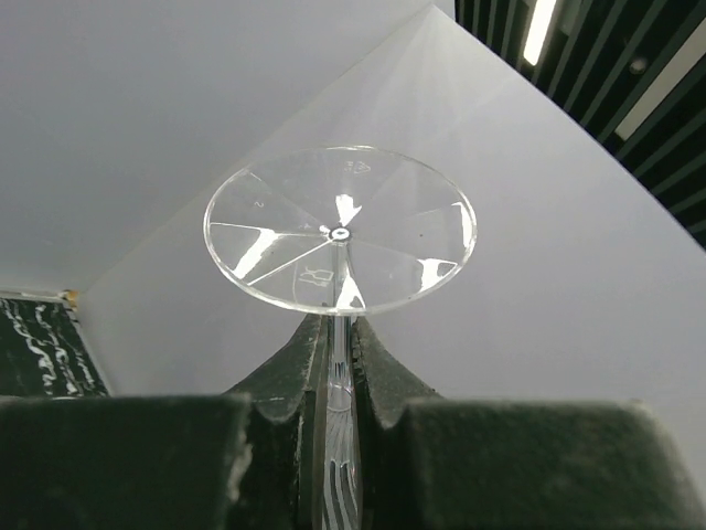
how far away is the surface at (511, 142) from the camera in this shot
Answer in inches. Reply in plain English. I'd say 28.8 inches.
Please report the distance between the lens and the surface at (483, 49). Answer in inches. Reply in plain English. The camera is 30.9 inches from the surface at (483, 49).
need distance the surface at (678, 319) to the surface at (256, 98)
Answer in inches. Reply in plain English. That's roughly 30.3 inches.
What's the distance to the surface at (256, 98) from the camera position in inches? Reply in plain English. The depth is 30.9 inches.
From where this photo was taken, how far away is the surface at (423, 346) in inches? Reply in plain English. Estimated at 28.0 inches.
What is the distance between the surface at (588, 506) and the surface at (511, 142), measured point to point in inches? Reply in plain English. About 30.9 inches.
